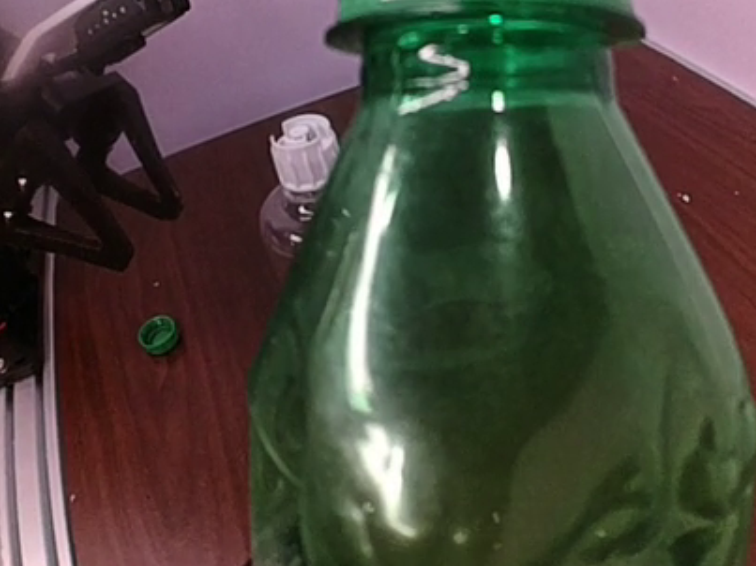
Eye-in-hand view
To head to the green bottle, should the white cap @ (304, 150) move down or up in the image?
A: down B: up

A

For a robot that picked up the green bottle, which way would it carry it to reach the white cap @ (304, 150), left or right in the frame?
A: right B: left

B

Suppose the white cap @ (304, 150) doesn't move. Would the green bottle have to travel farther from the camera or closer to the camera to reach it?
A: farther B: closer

A

